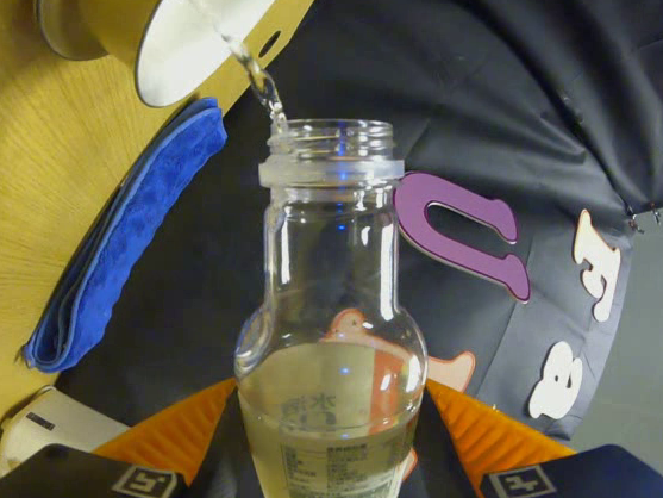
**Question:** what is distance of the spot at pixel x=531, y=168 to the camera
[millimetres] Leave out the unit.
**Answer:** 885

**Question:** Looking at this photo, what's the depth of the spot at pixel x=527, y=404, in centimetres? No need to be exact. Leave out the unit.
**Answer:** 78

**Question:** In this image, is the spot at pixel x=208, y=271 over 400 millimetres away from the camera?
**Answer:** yes

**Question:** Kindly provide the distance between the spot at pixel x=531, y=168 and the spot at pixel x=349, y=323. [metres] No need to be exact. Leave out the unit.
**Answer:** 0.98

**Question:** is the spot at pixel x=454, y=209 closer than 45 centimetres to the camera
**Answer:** no

